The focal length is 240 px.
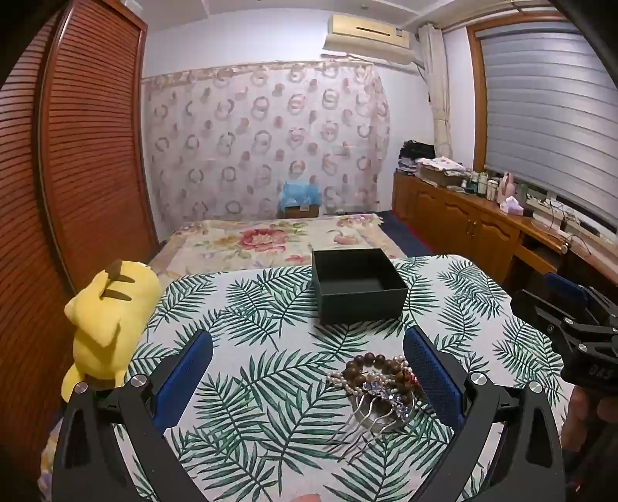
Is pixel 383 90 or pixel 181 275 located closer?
pixel 181 275

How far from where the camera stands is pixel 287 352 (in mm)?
295

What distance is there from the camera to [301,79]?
166.7 centimetres

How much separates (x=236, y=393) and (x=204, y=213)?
2149 mm

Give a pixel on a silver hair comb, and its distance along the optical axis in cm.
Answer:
(377,415), 21.0 cm

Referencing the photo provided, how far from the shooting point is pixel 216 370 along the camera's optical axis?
10.34 inches

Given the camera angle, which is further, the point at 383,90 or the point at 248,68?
the point at 383,90

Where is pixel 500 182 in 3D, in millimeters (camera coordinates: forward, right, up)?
(1248, 1414, 597)

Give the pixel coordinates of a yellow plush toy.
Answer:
(106,321)

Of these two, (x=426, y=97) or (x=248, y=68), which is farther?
(x=426, y=97)

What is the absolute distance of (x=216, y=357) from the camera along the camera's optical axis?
11.08 inches

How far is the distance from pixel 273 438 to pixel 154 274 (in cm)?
67.0

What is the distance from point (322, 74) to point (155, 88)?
1.56m

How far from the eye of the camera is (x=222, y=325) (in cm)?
33.5

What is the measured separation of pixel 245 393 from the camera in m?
0.24

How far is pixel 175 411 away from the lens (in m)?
0.06

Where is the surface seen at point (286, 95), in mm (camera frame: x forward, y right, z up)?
(1731, -193, 1487)

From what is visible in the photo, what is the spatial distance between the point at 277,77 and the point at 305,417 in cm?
231.2

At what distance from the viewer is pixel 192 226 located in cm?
137.1
